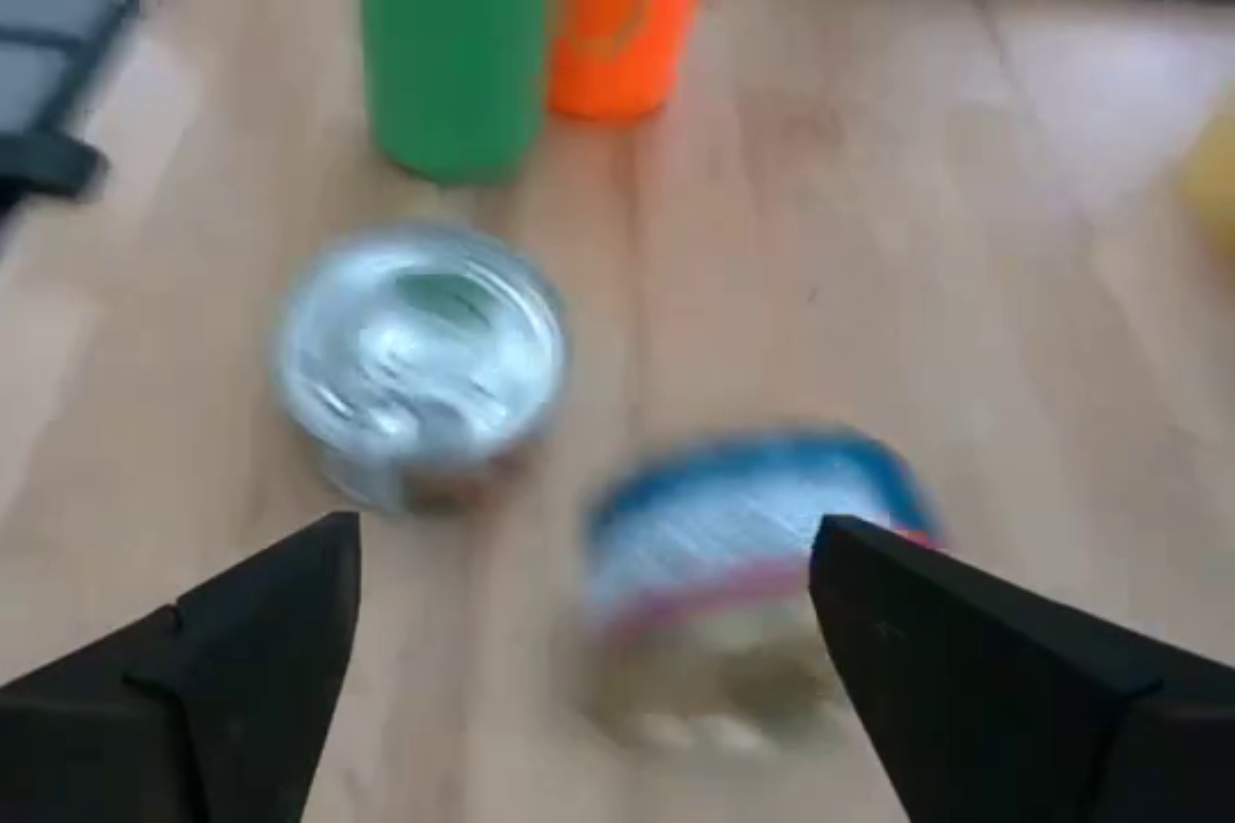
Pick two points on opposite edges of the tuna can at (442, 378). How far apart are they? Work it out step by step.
True size ≈ 7.7 cm
Opposite edges: (290, 302), (540, 427)
Apparent size = √((540 - 290)² + (427 - 302)²) = 280 px
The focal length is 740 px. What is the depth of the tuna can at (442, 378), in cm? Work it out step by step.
Distance = focal length · true size / apparent size = 740 · 7.7 / 280 = 20.4 cm
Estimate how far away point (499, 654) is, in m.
0.196
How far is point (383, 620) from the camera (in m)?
0.199
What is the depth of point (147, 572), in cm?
20.0
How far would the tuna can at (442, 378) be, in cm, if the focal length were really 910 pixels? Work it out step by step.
Distance = focal length · true size / apparent size = 910 · 7.7 / 280 = 25.0 cm
